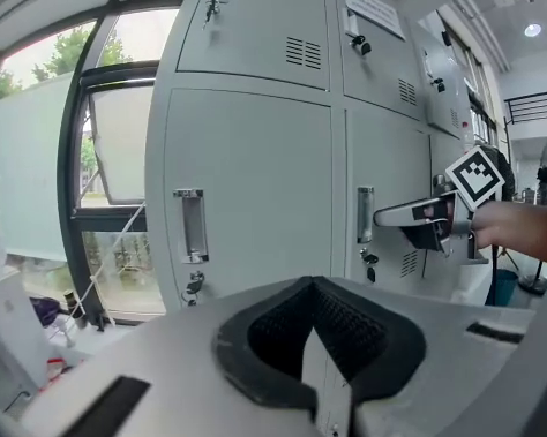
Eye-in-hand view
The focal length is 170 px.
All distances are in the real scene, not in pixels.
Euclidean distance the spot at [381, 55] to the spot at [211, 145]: 439 millimetres.
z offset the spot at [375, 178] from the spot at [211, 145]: 64 millimetres.
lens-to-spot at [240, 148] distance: 243 millimetres.
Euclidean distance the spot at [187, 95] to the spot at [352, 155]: 292 millimetres.
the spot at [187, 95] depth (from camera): 213 millimetres.
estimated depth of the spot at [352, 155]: 281 millimetres.
